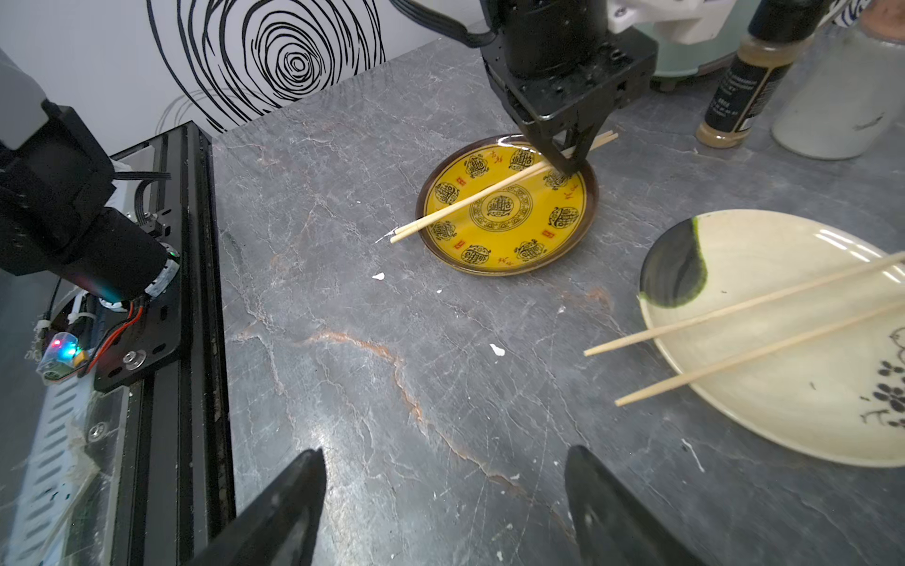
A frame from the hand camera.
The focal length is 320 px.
**Question:** My hand camera: how far up or down to the cream plate at [783, 255] from my aim?
**Answer:** 0.8 centimetres up

**Question:** How far would my fingertips travel in a straight line to get to the yellow plate at [510, 251]?
**Answer:** 18.5 centimetres

**Question:** Could you estimate how far the cream plate at [783, 255] is from the camera?
**Answer:** 21.1 centimetres

**Question:** Determine whether the cream plate at [783, 255] is positioned to the right of the gripper in the frame.
**Answer:** yes

